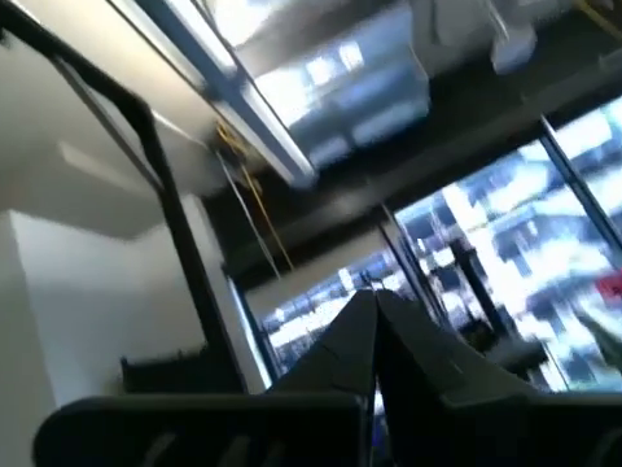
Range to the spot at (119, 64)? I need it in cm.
150.5 centimetres.
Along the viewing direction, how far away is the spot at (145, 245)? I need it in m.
2.083 metres.
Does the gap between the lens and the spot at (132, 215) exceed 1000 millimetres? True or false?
True.
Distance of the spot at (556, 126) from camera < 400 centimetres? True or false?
True.
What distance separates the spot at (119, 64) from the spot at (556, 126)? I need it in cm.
243.5 centimetres.
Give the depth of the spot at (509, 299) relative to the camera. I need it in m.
2.575 metres.
